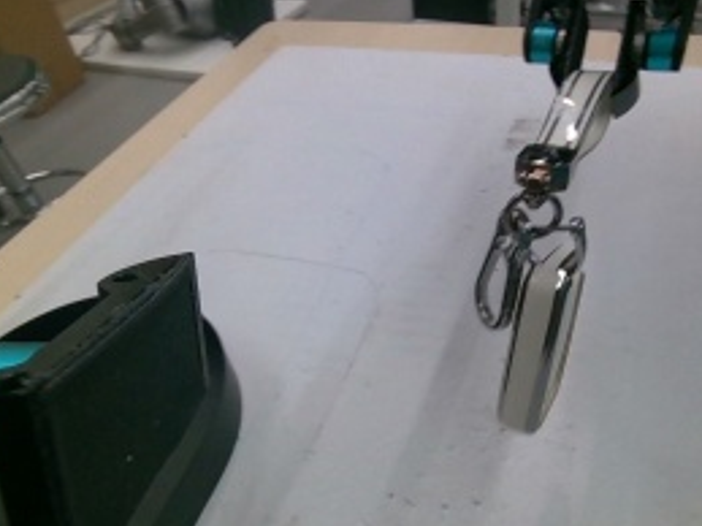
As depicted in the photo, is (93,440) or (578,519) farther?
(578,519)

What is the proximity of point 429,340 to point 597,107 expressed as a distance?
169 millimetres

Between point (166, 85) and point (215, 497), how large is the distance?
2.100 metres

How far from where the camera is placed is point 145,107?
206.0cm

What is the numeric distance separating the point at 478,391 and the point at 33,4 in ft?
7.183

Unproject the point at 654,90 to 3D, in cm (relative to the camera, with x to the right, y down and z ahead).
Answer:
(27.1, -15.4, 49.5)

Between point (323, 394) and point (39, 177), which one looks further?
point (39, 177)

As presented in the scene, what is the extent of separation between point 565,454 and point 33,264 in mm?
398

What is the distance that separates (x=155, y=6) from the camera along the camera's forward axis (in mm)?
2272

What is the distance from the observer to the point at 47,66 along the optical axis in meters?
2.085

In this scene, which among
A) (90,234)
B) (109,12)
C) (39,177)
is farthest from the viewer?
(109,12)

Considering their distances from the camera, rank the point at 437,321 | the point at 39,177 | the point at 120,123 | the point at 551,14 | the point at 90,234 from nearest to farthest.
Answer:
the point at 551,14
the point at 437,321
the point at 90,234
the point at 39,177
the point at 120,123

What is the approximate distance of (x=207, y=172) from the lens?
0.499 metres

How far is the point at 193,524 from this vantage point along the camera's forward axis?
278 millimetres

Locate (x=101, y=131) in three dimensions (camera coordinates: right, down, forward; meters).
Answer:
(-0.796, -0.425, 1.971)

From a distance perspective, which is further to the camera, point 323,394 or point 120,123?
point 120,123

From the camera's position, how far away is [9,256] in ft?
1.582

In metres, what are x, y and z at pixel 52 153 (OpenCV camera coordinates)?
(-0.917, -0.342, 1.913)

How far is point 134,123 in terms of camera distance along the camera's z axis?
6.501 feet

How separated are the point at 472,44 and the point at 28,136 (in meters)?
1.826

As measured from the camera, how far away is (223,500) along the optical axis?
0.939 feet

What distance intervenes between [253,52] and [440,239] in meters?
0.435

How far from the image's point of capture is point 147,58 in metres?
2.312
